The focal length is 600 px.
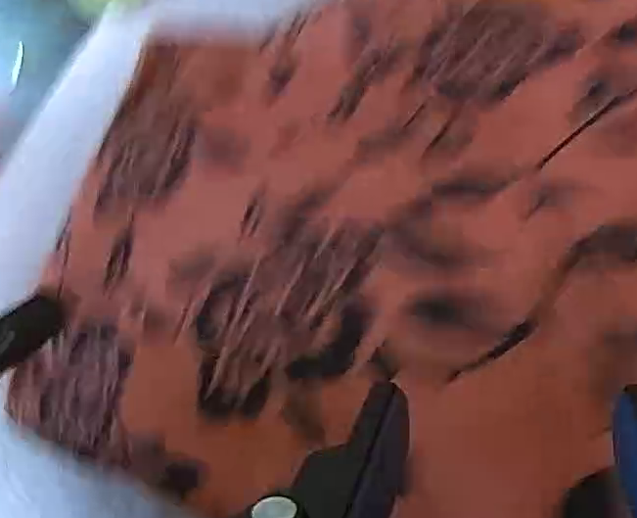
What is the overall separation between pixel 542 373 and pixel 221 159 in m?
0.182

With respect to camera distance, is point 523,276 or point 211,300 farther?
point 211,300

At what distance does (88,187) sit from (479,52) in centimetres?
22.0

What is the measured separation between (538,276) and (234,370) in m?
0.104

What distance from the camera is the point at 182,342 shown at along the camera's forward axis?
219 millimetres

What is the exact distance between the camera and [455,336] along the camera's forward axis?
0.153 metres

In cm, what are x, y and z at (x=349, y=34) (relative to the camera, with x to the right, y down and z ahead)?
(1.1, -10.8, 28.0)

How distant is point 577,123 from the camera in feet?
0.558

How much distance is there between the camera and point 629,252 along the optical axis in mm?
137

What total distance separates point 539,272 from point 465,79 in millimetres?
100

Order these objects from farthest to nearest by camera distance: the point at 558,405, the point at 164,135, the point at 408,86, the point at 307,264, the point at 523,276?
the point at 164,135, the point at 408,86, the point at 307,264, the point at 523,276, the point at 558,405

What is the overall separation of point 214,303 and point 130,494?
9.5 centimetres

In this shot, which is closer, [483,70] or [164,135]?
[483,70]

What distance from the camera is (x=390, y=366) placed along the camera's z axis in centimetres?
16.0

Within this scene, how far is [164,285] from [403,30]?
6.05 inches

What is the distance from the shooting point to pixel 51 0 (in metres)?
1.019

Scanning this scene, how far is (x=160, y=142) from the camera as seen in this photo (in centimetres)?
30.7

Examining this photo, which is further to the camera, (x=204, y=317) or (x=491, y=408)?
(x=204, y=317)

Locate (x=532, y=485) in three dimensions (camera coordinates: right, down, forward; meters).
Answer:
(0.045, 0.052, 0.122)

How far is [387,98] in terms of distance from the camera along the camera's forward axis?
0.234 m

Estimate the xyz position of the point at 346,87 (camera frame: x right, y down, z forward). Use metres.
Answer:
(0.010, -0.074, 0.257)

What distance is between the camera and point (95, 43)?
2.223 feet

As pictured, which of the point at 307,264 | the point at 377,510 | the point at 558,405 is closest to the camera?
the point at 377,510
